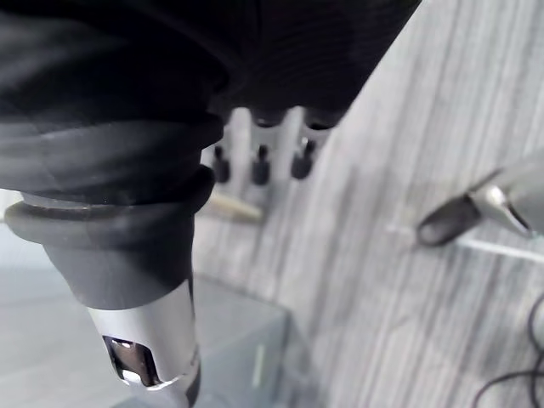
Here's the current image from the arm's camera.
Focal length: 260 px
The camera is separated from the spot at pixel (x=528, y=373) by 0.48 m.
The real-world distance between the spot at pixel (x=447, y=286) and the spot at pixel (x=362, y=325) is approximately 0.20 m.
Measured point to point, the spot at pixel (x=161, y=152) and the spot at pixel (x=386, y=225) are 0.61 m apart.
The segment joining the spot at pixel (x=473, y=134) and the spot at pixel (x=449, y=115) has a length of 0.06 m.
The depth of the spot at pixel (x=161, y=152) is 0.05 m.
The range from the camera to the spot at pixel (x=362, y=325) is 0.59 m.
